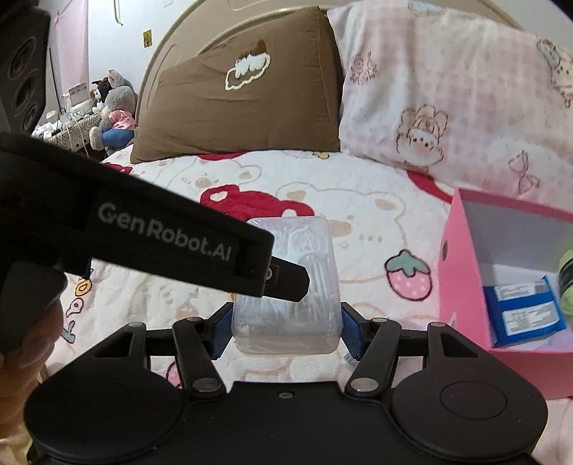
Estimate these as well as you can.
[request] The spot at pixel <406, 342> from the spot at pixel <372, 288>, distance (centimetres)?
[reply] Best guess: 22.6 cm.
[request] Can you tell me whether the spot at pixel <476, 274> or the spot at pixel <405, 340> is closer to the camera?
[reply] That would be the spot at pixel <405, 340>.
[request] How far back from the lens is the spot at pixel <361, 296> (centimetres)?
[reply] Its depth is about 29.5 cm.
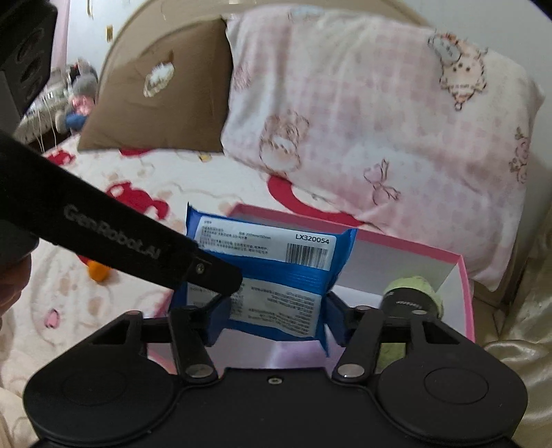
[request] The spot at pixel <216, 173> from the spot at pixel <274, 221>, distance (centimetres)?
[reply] Best guess: 29.4 cm.
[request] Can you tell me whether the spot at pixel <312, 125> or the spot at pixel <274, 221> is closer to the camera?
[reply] That would be the spot at pixel <274, 221>.
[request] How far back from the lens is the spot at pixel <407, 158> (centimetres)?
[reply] Its depth is about 34.2 cm.
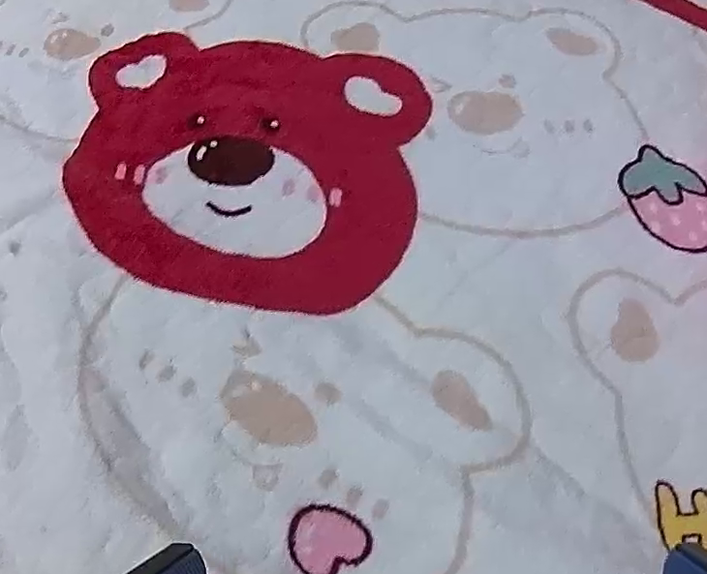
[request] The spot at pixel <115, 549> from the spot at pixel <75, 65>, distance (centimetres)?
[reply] Best guess: 35.4 cm.
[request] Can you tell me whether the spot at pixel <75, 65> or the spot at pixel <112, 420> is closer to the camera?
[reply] That would be the spot at pixel <112, 420>.
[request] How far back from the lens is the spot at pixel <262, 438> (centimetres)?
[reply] Its depth is about 34.2 cm.
